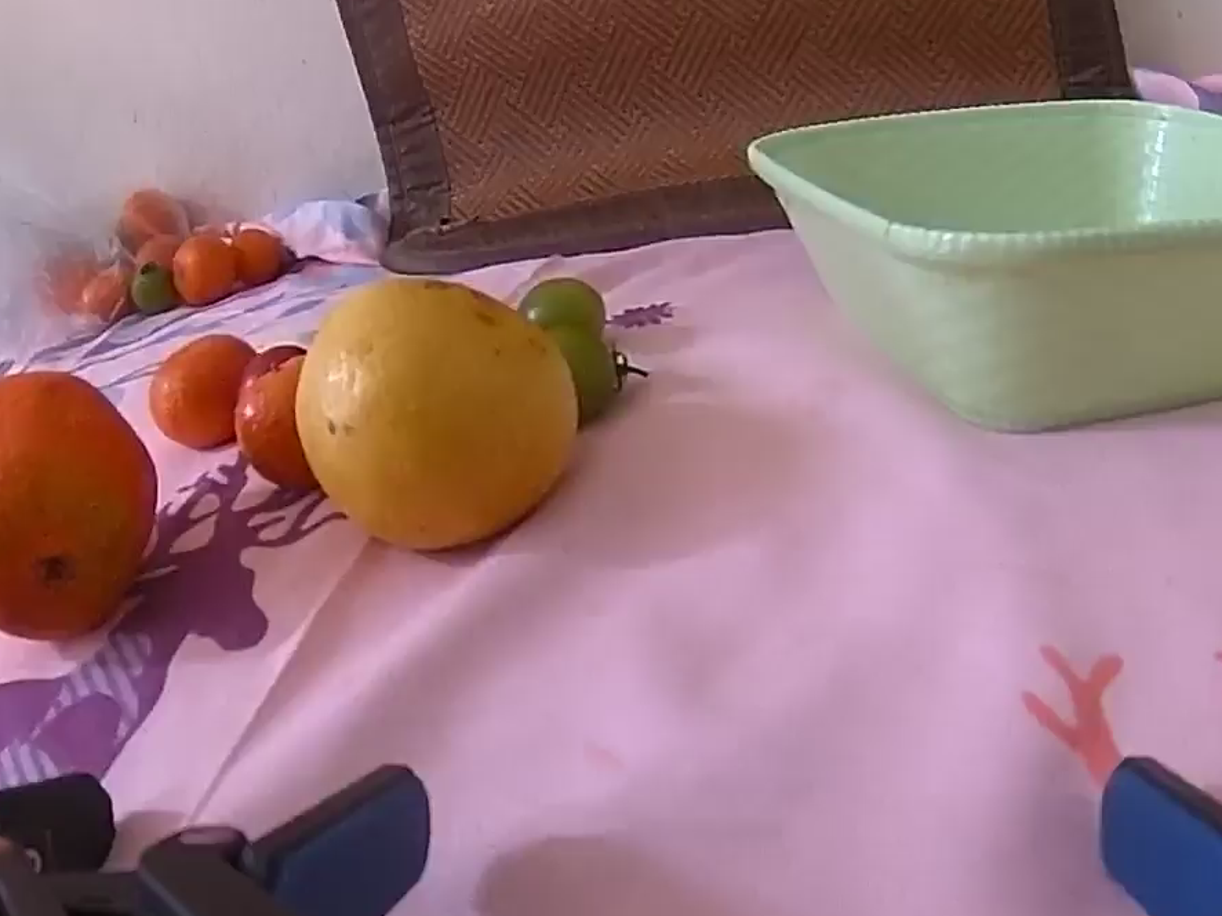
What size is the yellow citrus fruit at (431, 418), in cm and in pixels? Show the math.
Actual size: about 5.8 cm
Edge pixels: (373, 534), (491, 300)
Size in the image = sqrt((491 - 373)^2 + (534 - 300)^2) = 262 px
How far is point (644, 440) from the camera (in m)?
0.261
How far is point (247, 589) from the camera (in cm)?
22.8
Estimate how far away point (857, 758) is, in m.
0.166
